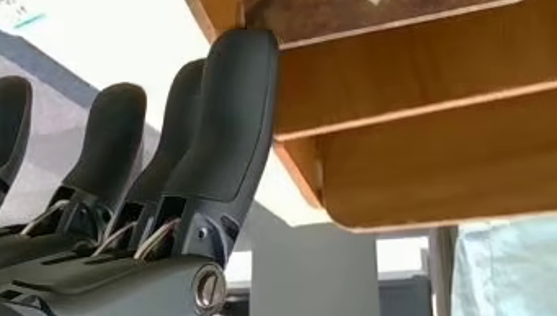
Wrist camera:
From the viewpoint of this photo, the surface at 383,194 is 202 mm away.
The direct distance between the surface at 335,198 and the surface at 343,49 works out to 44 mm.
The distance from the camera to the surface at 392,76 is 182 mm.
